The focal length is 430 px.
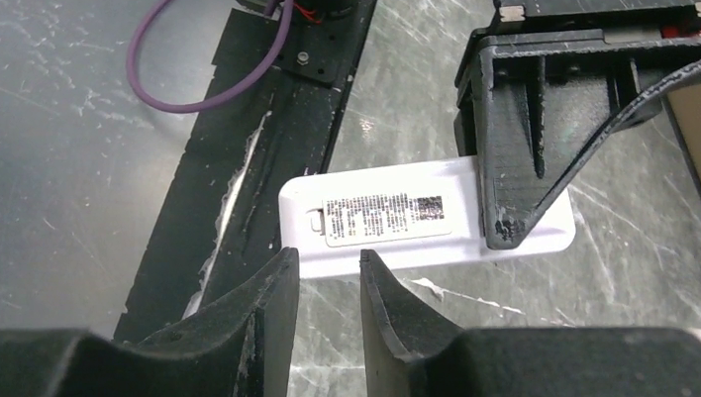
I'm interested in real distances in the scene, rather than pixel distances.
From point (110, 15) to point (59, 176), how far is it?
15.8cm

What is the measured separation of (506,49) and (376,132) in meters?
0.25

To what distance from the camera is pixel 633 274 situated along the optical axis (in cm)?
44.3

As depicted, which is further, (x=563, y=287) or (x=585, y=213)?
(x=585, y=213)

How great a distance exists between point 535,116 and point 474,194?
41 millimetres

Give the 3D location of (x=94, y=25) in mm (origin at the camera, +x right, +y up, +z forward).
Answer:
(-233, 157, 385)

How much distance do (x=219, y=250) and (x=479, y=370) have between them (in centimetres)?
35.0

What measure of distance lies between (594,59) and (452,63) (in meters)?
0.30

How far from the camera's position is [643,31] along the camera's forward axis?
0.18 metres

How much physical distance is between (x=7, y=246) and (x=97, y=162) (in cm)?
9.1

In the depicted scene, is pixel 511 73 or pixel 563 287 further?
pixel 563 287

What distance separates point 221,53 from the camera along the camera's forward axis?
0.40 metres

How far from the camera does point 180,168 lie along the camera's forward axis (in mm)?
367

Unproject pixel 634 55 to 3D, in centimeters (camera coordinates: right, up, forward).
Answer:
(11.6, 5.8, 17.6)

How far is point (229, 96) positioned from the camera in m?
0.34

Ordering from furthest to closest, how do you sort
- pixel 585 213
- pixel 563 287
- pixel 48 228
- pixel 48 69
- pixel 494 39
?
pixel 585 213
pixel 563 287
pixel 48 69
pixel 48 228
pixel 494 39

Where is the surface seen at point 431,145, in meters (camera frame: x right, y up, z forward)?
(0.080, 0.053, 0.431)

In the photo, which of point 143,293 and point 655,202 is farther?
point 655,202

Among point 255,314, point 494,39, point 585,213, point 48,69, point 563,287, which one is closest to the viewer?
point 255,314

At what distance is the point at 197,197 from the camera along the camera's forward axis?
0.36m

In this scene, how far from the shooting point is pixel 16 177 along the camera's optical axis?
34.0 centimetres

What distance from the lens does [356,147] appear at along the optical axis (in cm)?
41.4

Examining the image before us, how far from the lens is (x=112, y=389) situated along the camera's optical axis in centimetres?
3.9
